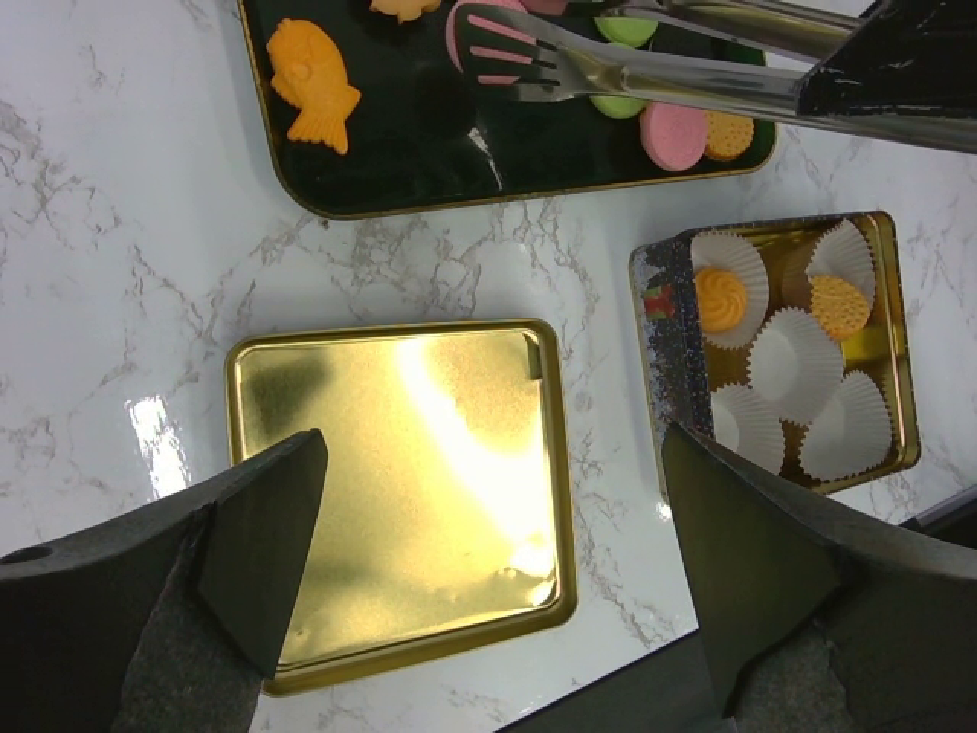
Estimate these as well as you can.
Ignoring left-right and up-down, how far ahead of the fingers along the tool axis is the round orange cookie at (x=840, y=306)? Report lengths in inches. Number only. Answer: 8.1
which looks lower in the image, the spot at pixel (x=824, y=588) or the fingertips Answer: the spot at pixel (x=824, y=588)
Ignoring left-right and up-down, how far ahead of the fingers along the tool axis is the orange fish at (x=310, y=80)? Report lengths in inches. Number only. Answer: 8.2
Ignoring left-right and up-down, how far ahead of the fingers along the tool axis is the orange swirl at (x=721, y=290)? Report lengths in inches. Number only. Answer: 7.6
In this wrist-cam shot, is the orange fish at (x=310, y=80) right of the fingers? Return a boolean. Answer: false
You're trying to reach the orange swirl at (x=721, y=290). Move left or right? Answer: right
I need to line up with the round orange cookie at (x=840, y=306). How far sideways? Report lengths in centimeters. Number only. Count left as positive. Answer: -23.3
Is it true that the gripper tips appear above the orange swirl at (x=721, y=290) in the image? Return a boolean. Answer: false
